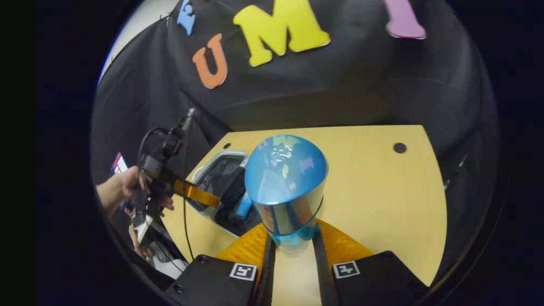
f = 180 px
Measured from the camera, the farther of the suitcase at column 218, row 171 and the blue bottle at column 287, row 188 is the suitcase.
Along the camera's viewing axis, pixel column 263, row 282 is 6.6 cm out.
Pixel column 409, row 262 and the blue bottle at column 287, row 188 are 44.6 cm apart.
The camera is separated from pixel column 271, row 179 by 6.9 cm.
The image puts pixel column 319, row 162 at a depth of 7.4 cm.
